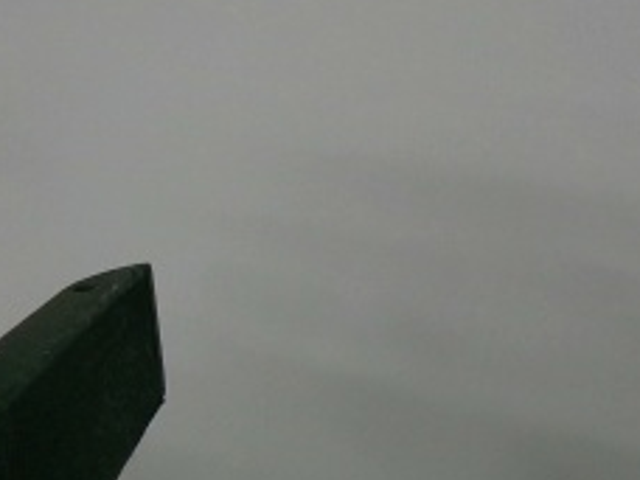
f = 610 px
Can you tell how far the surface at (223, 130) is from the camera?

18.5 cm

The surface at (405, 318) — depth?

13.9 cm

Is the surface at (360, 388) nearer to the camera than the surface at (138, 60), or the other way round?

The surface at (360, 388)

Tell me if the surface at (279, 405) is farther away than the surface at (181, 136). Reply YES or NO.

NO

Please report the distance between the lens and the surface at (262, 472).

12.2 cm

